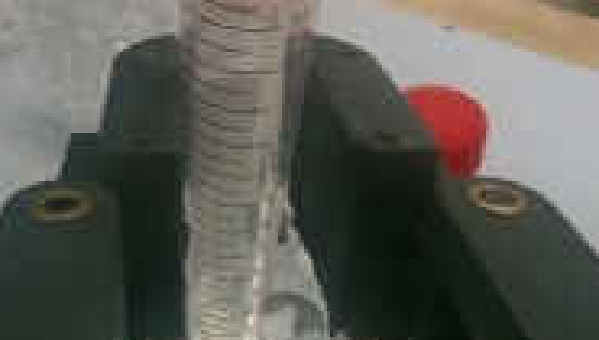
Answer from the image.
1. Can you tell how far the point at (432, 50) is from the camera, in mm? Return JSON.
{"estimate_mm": 416}
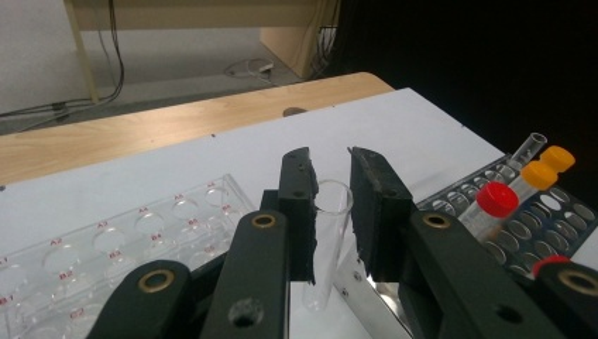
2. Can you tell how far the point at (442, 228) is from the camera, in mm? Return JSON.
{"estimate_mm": 70}
